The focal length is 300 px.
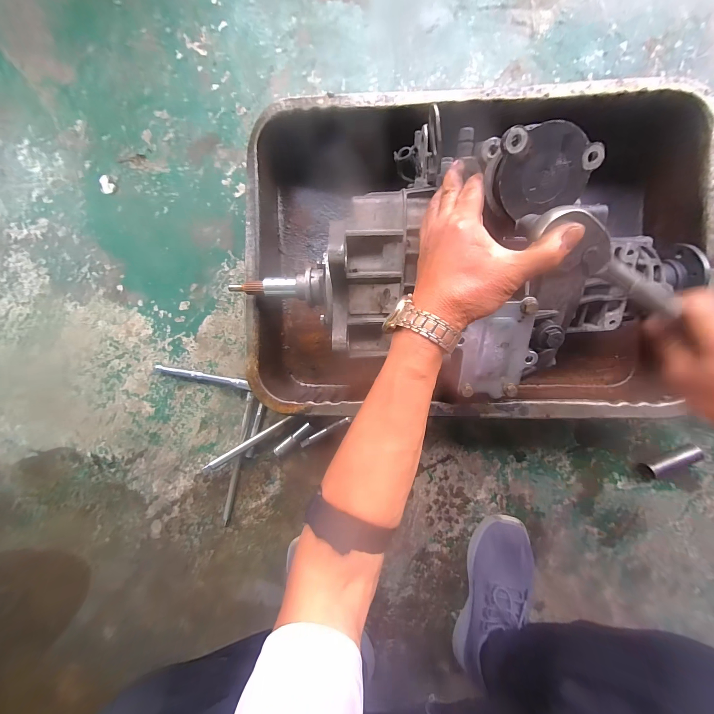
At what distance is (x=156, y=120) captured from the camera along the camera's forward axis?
530 millimetres

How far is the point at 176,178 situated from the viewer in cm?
53.3

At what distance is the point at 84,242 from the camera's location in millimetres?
548

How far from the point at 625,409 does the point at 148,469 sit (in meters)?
0.775

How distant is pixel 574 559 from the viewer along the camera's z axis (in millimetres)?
514

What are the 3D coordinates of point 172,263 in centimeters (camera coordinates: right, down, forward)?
(-33.2, -16.8, 53.8)

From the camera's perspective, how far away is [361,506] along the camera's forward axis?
0.756 feet

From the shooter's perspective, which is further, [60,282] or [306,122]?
[60,282]

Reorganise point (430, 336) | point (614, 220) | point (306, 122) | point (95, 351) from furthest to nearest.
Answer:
point (95, 351) → point (614, 220) → point (306, 122) → point (430, 336)

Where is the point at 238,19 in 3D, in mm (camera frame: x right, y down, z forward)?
(-203, -578, 514)

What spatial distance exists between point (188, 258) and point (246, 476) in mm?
405

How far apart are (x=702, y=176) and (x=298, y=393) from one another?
2.036ft

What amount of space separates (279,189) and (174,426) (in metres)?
0.461

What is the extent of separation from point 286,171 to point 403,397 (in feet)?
1.421

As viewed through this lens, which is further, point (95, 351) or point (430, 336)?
point (95, 351)

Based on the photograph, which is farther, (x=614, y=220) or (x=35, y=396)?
(x=35, y=396)

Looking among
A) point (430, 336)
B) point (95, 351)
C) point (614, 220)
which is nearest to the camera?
point (430, 336)

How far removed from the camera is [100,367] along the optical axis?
552mm

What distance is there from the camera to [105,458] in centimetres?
55.5

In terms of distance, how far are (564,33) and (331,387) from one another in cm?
69.1

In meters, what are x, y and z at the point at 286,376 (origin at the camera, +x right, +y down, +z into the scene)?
(-0.120, 0.033, 0.514)

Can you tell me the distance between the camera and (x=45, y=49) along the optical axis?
0.528 m

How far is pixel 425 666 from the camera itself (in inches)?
20.79
